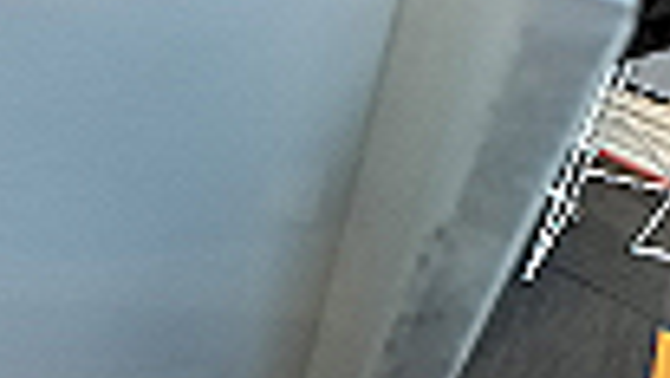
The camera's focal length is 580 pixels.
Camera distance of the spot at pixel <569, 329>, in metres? 1.624 metres
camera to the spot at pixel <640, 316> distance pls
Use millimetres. 1725 millimetres
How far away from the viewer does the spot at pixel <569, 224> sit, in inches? 81.1 inches
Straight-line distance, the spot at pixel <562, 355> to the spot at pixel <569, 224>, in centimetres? 66.2 centimetres
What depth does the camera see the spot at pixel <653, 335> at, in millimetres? 1660 millimetres
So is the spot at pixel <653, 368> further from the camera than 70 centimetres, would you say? yes
